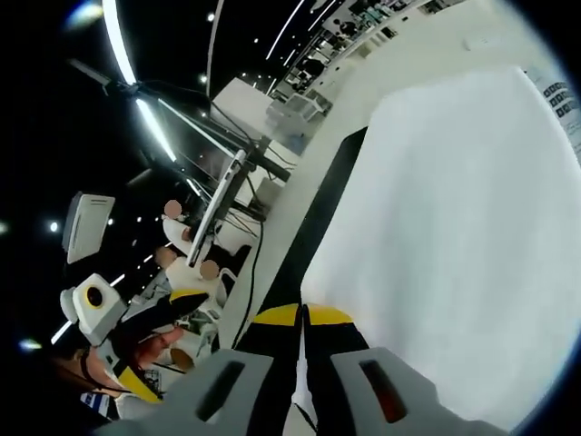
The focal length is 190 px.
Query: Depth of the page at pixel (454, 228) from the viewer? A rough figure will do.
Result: Roughly 8 centimetres
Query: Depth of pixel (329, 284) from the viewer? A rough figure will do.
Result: Roughly 15 centimetres
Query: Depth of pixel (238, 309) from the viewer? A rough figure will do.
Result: Roughly 31 centimetres
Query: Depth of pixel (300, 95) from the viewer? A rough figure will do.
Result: Roughly 253 centimetres
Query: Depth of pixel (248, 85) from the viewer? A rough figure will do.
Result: Roughly 370 centimetres
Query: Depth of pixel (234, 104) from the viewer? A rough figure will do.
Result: Roughly 358 centimetres
